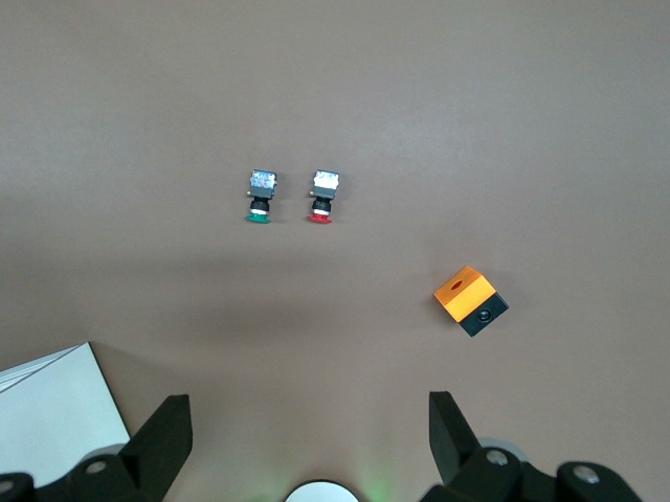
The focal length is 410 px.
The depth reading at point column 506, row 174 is 629 millimetres.
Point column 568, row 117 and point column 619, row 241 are 213 millimetres apart.
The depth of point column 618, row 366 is 674 millimetres.
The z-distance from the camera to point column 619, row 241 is 641 millimetres.
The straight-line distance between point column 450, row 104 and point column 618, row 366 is 518 millimetres.
